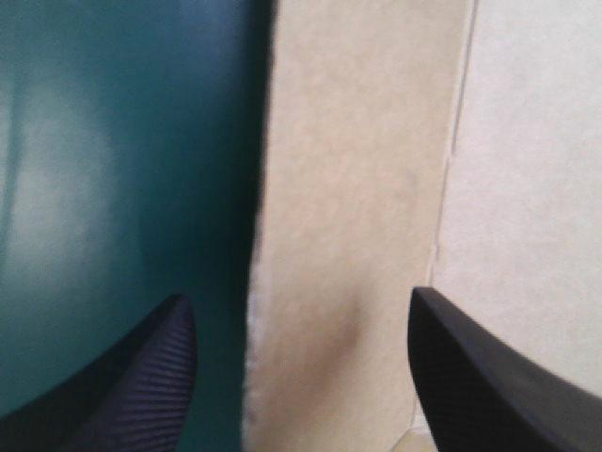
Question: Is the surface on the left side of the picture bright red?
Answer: No, it's dark teal

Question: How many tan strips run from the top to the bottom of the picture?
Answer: Just one

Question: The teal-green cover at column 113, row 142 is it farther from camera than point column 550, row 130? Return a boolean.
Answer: False

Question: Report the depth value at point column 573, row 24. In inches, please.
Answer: 6.8

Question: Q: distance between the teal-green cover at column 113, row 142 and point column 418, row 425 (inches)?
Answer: 6.5

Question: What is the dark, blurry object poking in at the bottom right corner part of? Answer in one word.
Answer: Gripper

